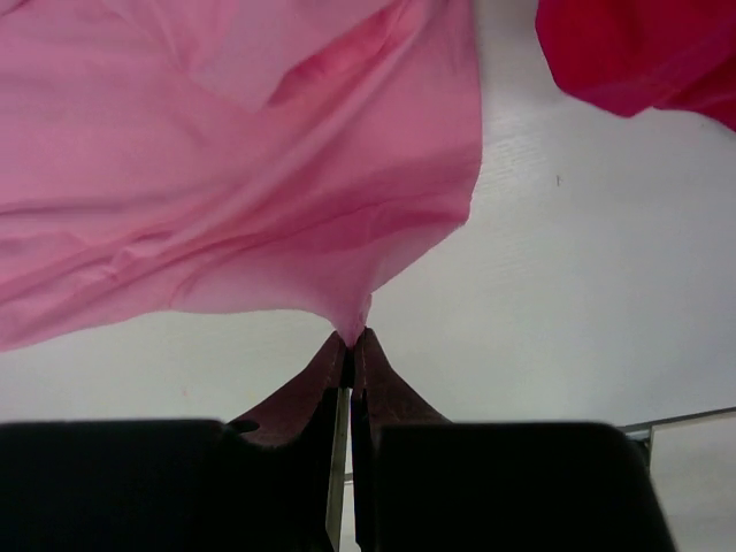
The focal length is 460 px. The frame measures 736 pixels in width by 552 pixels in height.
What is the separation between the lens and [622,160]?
0.909ft

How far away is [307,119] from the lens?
0.264 meters

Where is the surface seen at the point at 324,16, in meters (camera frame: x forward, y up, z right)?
(0.229, 0.133, -0.023)

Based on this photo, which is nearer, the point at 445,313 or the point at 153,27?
the point at 153,27

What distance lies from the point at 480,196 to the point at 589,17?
158mm

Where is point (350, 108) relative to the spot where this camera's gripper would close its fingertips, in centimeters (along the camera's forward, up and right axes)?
(11.2, 11.8, -0.6)

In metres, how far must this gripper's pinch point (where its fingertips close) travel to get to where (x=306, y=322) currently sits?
0.192

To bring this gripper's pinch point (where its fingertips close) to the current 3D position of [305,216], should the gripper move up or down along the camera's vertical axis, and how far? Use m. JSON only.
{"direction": "up", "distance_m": 0.059}

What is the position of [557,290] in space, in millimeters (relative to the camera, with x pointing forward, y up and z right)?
(325, -8, 134)

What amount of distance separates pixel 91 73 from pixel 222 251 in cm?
12.4

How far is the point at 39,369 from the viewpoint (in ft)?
1.165

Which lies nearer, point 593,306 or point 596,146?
point 596,146

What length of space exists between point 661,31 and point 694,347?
0.993 feet

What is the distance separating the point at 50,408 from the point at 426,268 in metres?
0.335

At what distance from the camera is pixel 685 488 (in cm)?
43.8

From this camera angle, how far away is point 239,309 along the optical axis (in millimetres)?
329

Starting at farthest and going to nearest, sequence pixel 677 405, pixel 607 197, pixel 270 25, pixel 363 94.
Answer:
pixel 677 405
pixel 607 197
pixel 363 94
pixel 270 25

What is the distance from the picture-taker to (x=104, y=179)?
0.278 meters

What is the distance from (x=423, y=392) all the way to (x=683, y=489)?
11.52 inches

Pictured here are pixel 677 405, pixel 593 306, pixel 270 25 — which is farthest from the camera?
pixel 677 405

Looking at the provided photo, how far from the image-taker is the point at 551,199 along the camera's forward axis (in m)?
0.290

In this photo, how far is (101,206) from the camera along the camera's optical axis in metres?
0.283

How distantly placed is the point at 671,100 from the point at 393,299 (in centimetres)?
19.8

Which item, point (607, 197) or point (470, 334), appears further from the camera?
point (470, 334)

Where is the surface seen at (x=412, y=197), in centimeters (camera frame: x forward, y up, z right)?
(29.2, 5.3, 2.7)

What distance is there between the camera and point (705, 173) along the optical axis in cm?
28.2

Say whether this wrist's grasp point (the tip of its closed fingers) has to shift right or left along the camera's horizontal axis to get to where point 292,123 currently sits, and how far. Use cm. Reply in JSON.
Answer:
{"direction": "left", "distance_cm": 4.0}
